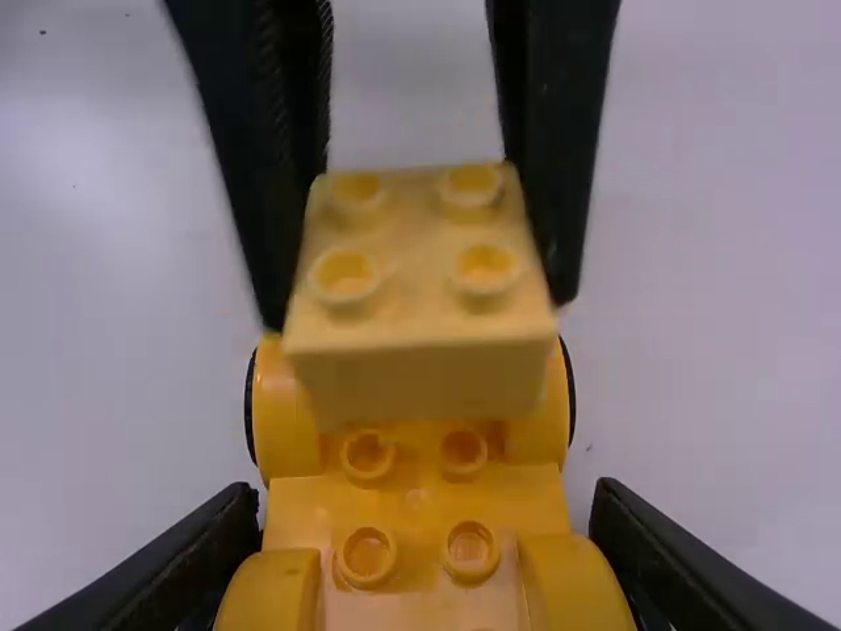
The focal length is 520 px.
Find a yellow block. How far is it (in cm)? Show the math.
Location: (422, 316)
Opposite edges: (289, 305), (545, 287)
Apparent span = √((545 − 289)² + (305 − 287)²) = 257 px
Actual span ≈ 3.3 cm
Depth = focal length × actual span ÷ apparent span = 520 × 3.3 ÷ 257 = 6.7 cm
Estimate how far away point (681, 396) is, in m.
0.122
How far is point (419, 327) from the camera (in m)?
0.064
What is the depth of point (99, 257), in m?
0.153
